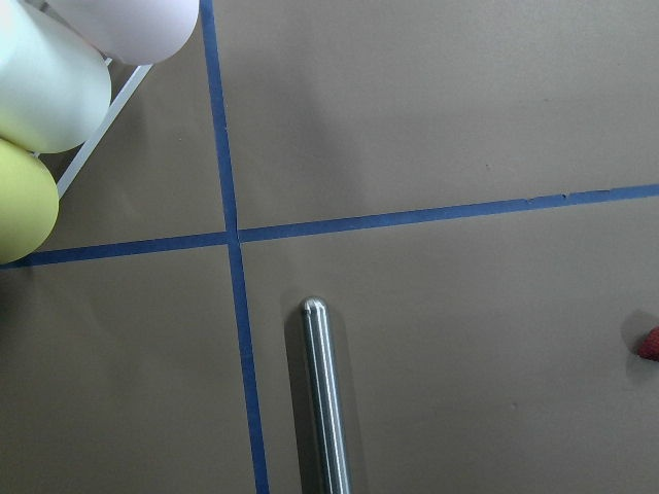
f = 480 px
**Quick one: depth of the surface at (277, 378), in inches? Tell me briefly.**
About 14.6 inches.

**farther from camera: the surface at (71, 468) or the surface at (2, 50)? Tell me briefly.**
The farther one is the surface at (71, 468).

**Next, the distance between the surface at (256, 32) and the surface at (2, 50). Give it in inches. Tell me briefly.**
About 7.8 inches.

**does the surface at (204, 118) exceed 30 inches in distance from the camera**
No

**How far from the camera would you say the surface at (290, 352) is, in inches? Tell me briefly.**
Roughly 14.7 inches.

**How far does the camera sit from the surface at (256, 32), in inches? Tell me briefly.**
14.6 inches, roughly.

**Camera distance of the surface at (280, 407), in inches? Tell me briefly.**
About 14.6 inches.

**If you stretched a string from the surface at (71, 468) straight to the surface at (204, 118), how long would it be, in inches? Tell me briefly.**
My estimate is 11.3 inches.

